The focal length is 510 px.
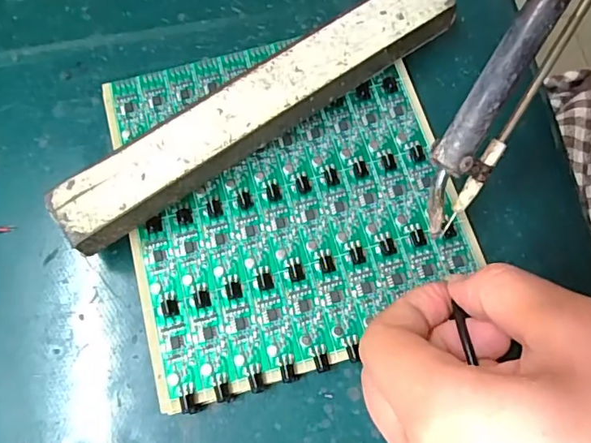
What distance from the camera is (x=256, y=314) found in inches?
8.20

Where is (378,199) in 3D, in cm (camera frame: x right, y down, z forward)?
(3.7, -1.0, 22.3)

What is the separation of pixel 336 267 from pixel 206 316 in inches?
2.26

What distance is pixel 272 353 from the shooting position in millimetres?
202

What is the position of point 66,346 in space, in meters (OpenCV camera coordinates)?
(-0.096, 0.052, 0.213)

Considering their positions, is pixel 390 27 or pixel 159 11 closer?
pixel 390 27

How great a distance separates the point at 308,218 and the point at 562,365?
11.5cm

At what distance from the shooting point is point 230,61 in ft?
0.82

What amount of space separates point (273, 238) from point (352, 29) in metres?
0.10

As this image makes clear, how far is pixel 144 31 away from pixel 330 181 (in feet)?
0.42

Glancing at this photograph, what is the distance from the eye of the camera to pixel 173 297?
0.690ft

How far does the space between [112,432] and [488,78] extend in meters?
0.20

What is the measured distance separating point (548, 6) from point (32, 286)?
228 millimetres

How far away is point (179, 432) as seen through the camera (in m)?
0.20

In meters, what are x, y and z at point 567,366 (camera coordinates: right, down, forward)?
(0.073, 0.039, 0.135)

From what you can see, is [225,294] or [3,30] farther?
[3,30]

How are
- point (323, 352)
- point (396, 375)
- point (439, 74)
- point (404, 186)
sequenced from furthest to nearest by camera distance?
point (439, 74) > point (404, 186) > point (323, 352) > point (396, 375)

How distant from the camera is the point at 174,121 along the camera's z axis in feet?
0.70

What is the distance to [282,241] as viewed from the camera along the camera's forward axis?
0.715 ft

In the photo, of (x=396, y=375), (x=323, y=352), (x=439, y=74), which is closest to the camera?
(x=396, y=375)

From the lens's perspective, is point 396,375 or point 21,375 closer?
point 396,375

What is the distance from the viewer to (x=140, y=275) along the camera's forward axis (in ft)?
0.71

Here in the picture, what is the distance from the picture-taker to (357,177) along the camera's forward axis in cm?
22.6
